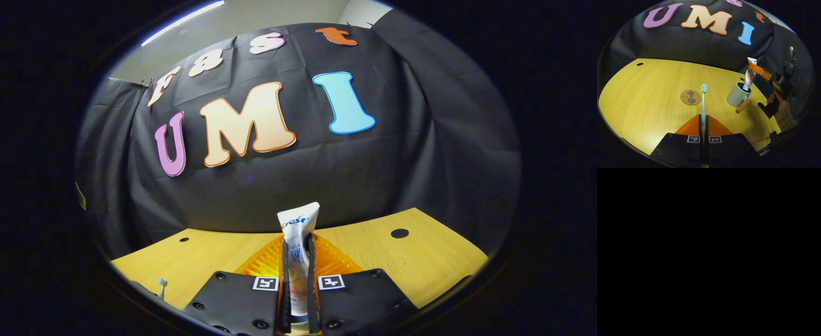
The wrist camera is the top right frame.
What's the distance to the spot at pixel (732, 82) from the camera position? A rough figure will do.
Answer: Close to 51 centimeters.
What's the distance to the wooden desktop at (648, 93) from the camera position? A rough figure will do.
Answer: Close to 22 centimeters.
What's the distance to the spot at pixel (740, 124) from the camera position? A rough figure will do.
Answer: Close to 23 centimeters.
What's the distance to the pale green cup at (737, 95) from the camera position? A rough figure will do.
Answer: Close to 28 centimeters.
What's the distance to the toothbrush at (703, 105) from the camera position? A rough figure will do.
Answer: Close to 16 centimeters.
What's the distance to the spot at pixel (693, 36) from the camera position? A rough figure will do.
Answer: Close to 43 centimeters.
